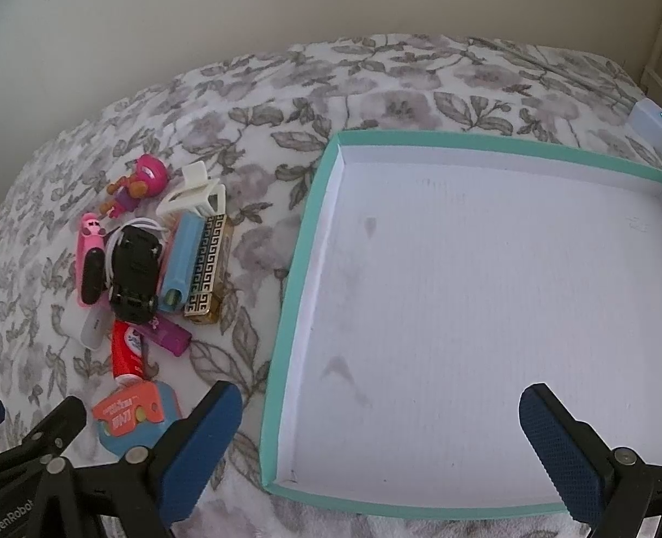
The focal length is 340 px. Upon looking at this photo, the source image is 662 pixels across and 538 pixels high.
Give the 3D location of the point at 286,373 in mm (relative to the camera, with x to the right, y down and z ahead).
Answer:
(-24, 52, 163)

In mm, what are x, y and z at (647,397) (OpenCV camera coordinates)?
(188, 77, 122)

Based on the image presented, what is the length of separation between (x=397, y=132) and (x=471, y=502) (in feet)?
0.763

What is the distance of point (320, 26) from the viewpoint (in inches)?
16.02

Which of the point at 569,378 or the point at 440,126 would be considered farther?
the point at 440,126

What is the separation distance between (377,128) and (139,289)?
0.225 meters

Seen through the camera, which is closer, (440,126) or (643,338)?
(643,338)

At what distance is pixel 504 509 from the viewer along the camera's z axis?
0.357ft

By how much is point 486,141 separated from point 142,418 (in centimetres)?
29.4

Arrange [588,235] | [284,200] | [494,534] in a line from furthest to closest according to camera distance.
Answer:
[284,200]
[588,235]
[494,534]

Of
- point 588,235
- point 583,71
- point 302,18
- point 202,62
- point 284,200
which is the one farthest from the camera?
point 202,62

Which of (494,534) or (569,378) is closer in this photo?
(494,534)

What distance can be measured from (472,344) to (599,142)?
24.4 cm

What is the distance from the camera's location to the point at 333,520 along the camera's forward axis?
14.1 cm

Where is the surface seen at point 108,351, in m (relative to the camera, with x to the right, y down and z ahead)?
(-0.185, 0.063, 0.224)

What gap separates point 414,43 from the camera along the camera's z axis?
35.1 cm

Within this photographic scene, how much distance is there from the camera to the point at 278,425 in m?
0.152

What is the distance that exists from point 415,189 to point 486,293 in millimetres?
91

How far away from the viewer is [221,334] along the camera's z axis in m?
0.209

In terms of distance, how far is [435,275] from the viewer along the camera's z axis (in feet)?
0.637

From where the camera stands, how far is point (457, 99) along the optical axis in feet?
0.885

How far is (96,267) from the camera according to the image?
19.8 centimetres

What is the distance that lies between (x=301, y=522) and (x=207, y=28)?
61.8 cm
